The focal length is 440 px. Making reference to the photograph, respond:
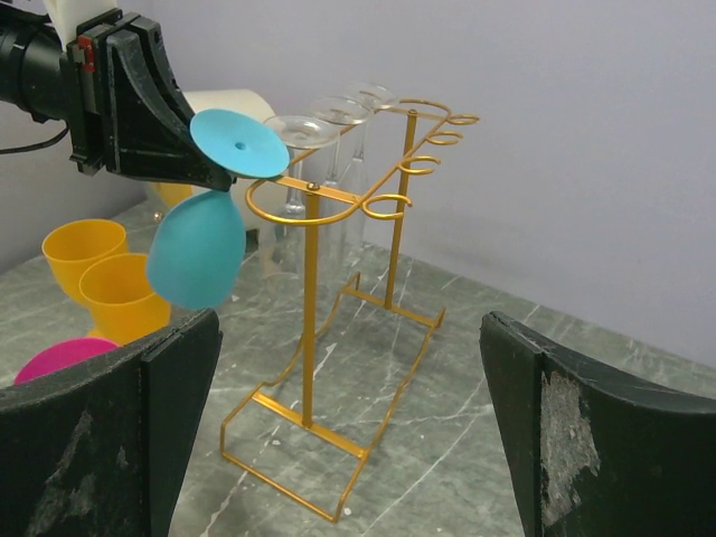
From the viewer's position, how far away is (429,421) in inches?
22.13

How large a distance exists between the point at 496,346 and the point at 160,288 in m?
0.334

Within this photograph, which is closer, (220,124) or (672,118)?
(220,124)

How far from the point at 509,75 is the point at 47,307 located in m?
0.737

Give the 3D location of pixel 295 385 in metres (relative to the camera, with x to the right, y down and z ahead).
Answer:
(-0.093, 0.158, 0.578)

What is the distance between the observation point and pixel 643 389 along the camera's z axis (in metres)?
0.077

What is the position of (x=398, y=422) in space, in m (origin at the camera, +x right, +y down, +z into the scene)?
(0.041, 0.199, 0.556)

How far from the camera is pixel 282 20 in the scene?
0.706 m

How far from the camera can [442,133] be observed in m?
0.434

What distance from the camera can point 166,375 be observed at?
0.368 feet

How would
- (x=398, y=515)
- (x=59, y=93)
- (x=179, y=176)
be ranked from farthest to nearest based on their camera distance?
(x=398, y=515) → (x=179, y=176) → (x=59, y=93)

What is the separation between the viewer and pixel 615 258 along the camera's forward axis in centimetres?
69.3

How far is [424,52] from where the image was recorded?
64.7 cm

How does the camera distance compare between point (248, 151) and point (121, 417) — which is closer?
point (121, 417)

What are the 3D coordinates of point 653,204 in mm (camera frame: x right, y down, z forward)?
(414, -88, 628)

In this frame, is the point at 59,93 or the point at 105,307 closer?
the point at 59,93

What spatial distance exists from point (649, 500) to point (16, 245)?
88.5 cm

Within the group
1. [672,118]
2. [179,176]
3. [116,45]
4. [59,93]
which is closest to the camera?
[116,45]

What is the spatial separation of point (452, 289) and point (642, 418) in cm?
73.2

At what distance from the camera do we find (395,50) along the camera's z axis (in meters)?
0.663

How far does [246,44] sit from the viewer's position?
0.754 meters

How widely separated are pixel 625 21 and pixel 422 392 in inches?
21.05

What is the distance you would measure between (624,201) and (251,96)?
1.979 feet
